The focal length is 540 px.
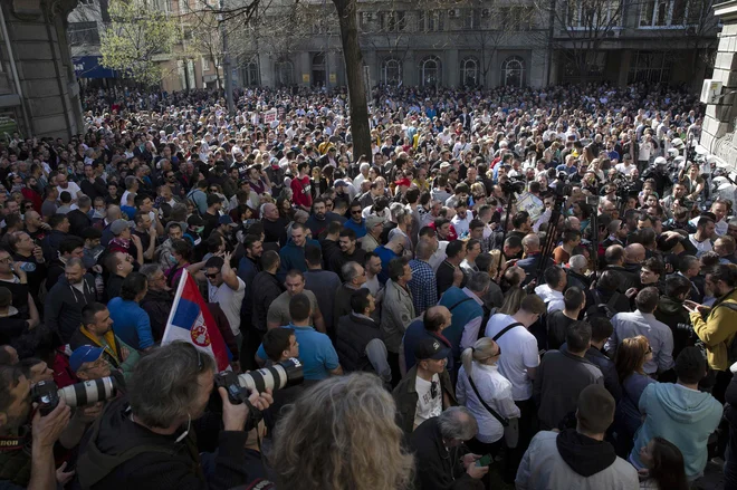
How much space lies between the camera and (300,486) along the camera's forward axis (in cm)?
172

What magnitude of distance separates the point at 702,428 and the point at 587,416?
1191 mm

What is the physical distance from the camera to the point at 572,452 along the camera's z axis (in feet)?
9.37

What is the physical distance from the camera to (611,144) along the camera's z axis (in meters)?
14.3

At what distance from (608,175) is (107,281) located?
903 centimetres

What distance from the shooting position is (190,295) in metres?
4.00

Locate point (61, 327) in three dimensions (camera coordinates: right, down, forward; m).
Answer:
(-2.93, 0.79, 5.12)

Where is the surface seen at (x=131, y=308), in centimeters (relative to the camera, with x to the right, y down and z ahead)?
(-199, 53, 448)

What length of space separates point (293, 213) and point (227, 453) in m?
5.94

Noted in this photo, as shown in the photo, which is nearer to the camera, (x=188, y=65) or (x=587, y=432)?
(x=587, y=432)

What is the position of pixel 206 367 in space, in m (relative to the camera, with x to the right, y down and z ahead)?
(-0.72, 0.54, 2.36)

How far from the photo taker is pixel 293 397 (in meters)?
3.44

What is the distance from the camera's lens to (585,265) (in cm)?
562

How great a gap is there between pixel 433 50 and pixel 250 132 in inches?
1219

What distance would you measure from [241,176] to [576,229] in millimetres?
6951

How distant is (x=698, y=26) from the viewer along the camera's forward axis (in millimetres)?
33156

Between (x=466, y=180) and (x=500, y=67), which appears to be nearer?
(x=466, y=180)

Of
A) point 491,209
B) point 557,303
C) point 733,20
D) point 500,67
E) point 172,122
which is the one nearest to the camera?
point 557,303

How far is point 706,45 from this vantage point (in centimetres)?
3431

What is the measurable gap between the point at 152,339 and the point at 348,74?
31.2 feet

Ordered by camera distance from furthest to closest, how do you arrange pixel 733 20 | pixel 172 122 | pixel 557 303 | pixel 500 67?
pixel 500 67 → pixel 172 122 → pixel 733 20 → pixel 557 303

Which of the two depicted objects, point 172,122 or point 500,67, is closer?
point 172,122

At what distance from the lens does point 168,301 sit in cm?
499
